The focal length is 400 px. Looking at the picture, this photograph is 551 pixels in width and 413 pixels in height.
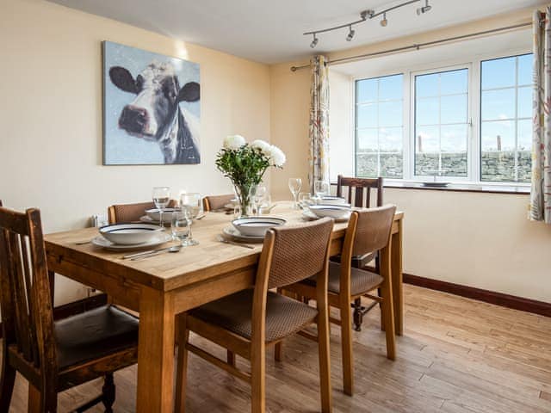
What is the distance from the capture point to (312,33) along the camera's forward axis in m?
3.42

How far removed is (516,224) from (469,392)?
1.62 meters

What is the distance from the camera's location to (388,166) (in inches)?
166

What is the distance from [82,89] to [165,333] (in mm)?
2394

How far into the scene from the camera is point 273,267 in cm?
147

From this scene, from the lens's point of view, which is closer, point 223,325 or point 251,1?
point 223,325

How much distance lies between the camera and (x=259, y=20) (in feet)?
10.3

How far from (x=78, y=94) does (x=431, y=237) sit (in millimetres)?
3069

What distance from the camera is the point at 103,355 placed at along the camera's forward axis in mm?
1370

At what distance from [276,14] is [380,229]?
191cm

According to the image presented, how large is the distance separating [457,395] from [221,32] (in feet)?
10.2

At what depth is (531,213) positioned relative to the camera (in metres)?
2.86

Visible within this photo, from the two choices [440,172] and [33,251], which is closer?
[33,251]

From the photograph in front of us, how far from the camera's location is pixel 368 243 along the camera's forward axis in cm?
201

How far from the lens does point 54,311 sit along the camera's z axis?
284 cm

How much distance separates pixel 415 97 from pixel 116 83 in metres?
2.77

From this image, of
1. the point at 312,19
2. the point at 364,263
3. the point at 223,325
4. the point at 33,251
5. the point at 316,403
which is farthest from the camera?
the point at 312,19

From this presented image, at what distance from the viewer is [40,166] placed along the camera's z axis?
2748mm

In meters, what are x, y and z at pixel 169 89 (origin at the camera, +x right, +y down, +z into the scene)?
(-0.92, -1.01, 3.47)

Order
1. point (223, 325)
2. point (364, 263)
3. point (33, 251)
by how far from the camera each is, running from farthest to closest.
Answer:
point (364, 263)
point (223, 325)
point (33, 251)

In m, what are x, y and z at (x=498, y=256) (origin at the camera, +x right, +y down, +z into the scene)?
(1.77, 0.40, 3.19)

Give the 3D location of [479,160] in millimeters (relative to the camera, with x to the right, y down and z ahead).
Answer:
(1849, -418, 3656)
